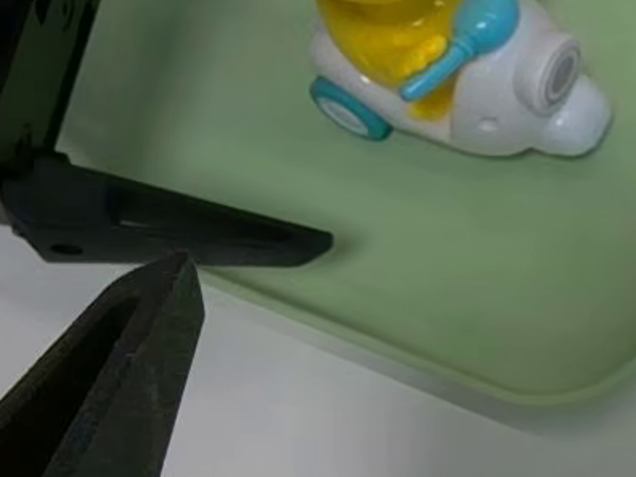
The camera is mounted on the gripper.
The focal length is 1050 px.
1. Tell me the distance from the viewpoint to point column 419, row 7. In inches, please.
Approximately 10.2 inches.
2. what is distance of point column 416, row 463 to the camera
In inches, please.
Approximately 10.8 inches.
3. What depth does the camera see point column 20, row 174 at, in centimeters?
26.3 centimeters or so.
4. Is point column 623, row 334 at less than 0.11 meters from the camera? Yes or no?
No
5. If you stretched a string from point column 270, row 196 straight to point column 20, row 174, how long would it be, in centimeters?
It comes to 8.4 centimeters.
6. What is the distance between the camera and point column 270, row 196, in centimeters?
32.6 centimeters.
